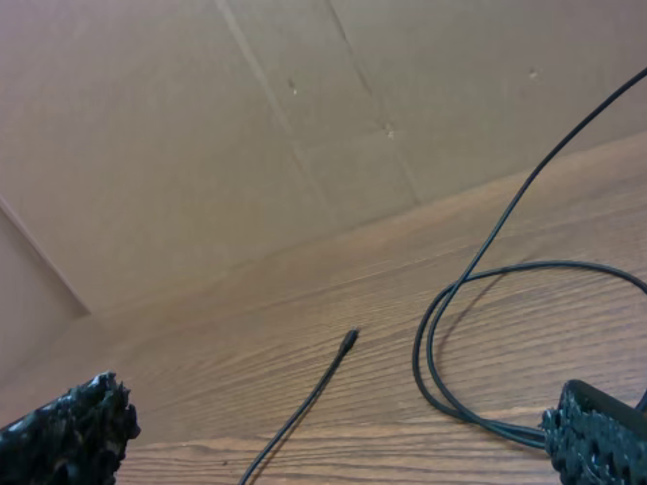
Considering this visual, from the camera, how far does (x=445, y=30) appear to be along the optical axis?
52.1cm

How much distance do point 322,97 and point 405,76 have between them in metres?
0.119

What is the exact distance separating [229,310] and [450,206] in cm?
35.4

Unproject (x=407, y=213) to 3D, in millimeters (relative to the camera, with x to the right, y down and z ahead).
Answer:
(124, -42, 636)

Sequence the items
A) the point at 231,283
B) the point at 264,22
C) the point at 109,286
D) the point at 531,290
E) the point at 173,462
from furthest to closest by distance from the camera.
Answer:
1. the point at 109,286
2. the point at 231,283
3. the point at 264,22
4. the point at 173,462
5. the point at 531,290

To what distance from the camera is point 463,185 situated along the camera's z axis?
0.607 metres

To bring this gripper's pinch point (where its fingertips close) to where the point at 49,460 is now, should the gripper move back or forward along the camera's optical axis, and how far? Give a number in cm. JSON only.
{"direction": "back", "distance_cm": 2.3}

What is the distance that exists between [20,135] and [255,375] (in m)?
0.702

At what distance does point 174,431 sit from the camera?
0.462m

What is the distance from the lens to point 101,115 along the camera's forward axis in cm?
75.3

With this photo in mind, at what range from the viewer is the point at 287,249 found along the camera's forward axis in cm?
75.3

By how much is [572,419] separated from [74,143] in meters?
0.898

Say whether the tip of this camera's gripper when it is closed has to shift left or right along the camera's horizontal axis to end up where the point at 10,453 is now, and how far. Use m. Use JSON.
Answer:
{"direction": "left", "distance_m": 0.049}

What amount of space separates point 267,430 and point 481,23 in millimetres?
501

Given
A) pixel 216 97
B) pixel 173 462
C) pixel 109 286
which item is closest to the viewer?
pixel 173 462

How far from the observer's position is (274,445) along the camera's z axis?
37.1cm

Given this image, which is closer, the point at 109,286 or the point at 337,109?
the point at 337,109

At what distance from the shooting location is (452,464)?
27.6 cm

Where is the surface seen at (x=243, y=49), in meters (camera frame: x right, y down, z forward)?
(-0.111, -0.271, 0.616)

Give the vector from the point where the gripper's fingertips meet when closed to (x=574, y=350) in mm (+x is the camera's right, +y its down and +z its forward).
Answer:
(172, 42, 203)

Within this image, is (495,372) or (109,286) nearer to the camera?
(495,372)

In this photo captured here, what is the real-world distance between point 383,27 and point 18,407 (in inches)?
32.81

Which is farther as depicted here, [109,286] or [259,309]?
[109,286]

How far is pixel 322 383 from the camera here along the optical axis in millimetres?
404

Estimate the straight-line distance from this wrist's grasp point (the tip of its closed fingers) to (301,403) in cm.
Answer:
32.5

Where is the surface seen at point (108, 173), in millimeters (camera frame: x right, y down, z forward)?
(-389, -126, 812)

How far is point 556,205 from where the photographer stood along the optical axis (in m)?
0.461
